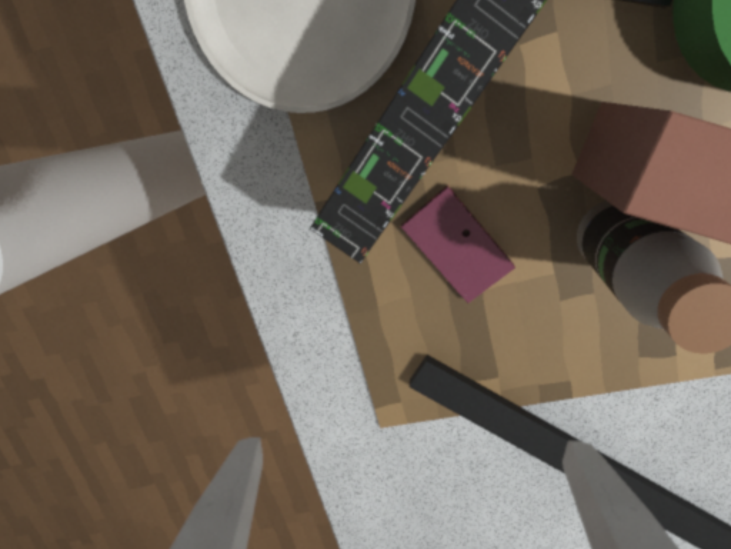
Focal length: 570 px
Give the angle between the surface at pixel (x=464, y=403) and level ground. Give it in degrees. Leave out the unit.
0
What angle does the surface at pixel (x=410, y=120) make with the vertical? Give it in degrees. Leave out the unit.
90
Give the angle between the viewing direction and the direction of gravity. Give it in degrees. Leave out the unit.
20
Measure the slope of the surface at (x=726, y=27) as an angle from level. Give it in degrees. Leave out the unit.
0
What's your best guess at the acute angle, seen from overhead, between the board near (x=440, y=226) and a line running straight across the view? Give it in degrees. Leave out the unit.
48
